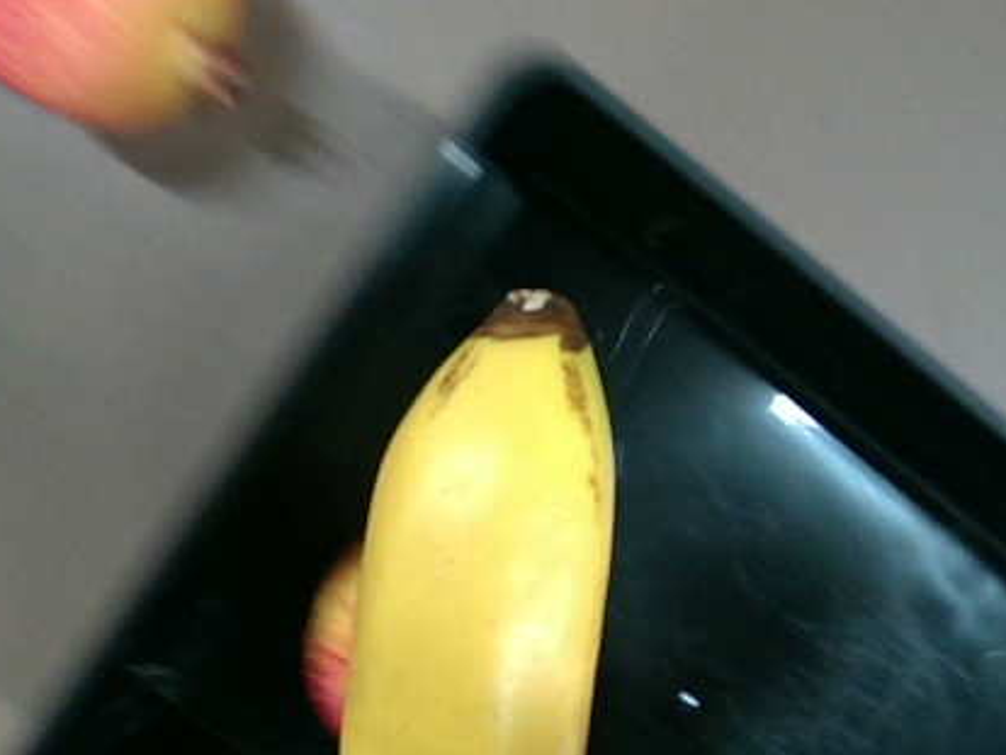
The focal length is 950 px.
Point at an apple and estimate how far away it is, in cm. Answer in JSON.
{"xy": [105, 18], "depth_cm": 22.9}
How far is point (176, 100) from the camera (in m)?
0.252
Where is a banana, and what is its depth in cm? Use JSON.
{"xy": [494, 496], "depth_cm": 13.6}
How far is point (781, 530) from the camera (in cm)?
31.4
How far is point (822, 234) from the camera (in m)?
0.295
